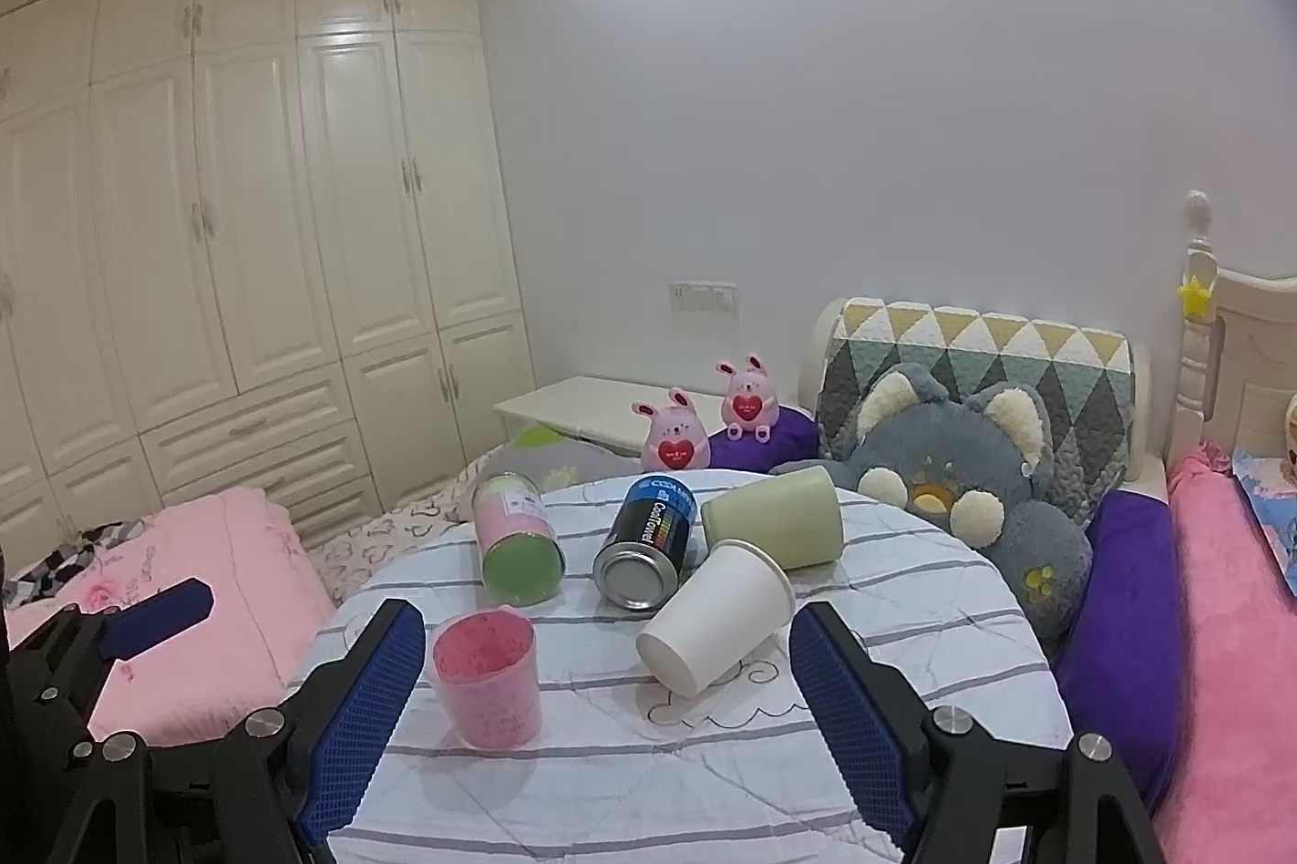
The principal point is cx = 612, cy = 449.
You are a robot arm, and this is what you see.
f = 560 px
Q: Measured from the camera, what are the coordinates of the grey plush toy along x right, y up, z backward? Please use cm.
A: (61.4, -0.5, -78.1)
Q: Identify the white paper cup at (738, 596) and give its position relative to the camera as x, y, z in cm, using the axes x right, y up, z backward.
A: (8.3, -8.3, -33.4)
